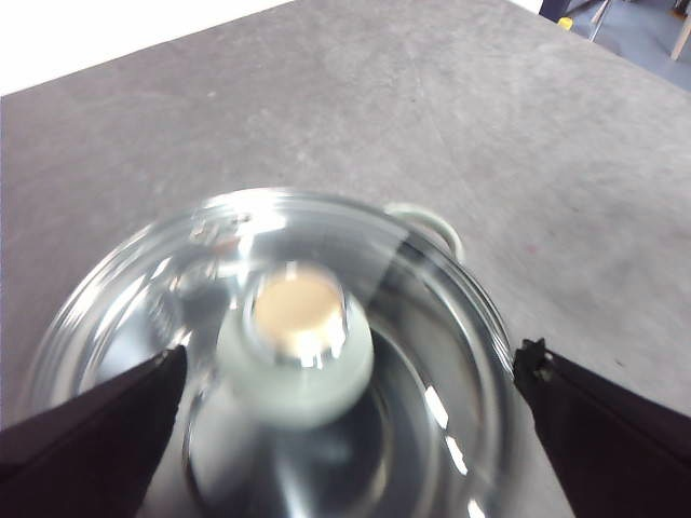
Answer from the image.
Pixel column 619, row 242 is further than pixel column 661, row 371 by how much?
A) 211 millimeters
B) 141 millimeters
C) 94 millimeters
C

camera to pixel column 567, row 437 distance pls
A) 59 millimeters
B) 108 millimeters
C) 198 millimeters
B

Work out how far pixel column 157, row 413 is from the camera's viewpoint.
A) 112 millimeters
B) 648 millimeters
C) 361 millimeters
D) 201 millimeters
A

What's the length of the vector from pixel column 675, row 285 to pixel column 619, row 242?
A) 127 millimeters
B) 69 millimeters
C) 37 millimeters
B

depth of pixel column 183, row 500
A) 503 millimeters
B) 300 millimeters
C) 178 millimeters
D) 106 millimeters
B

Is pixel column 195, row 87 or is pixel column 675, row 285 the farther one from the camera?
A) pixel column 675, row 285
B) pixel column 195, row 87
B

